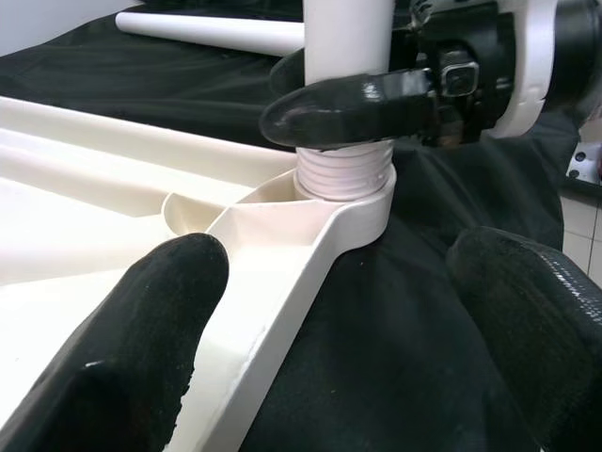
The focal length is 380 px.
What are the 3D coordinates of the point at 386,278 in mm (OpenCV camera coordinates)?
(47, 30, 223)

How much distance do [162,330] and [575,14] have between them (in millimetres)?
160

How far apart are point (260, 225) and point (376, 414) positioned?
0.356ft

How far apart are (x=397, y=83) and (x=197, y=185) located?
14.4 cm

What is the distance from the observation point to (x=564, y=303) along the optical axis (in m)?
0.065

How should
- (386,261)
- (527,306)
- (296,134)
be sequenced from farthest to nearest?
(386,261)
(296,134)
(527,306)

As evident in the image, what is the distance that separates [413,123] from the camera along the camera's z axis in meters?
0.153

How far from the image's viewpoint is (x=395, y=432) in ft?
0.535

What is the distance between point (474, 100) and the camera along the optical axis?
0.478 ft

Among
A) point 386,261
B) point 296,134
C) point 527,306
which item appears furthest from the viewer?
point 386,261

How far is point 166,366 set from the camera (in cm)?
6.6

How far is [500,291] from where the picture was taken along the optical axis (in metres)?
0.079

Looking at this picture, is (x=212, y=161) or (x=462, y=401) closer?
(x=462, y=401)

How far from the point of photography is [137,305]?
0.216ft

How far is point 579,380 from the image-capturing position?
5.9 cm

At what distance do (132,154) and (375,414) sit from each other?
0.226 meters

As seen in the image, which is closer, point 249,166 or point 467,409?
point 467,409

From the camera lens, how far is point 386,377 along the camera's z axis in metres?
0.182

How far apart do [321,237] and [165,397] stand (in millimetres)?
127

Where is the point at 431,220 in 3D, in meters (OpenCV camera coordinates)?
(0.082, -0.003, 0.250)

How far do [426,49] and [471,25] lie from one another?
0.017m

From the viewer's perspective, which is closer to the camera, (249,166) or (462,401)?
(462,401)

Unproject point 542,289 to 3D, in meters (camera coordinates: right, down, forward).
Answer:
(0.043, 0.012, 0.069)
